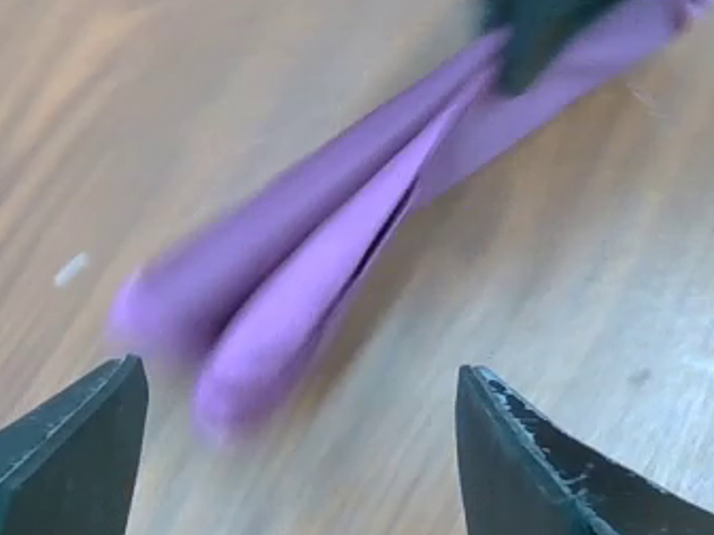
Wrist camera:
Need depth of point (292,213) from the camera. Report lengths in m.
0.258 meters

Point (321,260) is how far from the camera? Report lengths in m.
0.258 meters

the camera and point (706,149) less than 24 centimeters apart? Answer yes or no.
No

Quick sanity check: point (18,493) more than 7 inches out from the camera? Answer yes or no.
No

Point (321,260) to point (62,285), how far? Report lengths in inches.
5.0 inches

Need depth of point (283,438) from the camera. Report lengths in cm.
31.3 centimeters

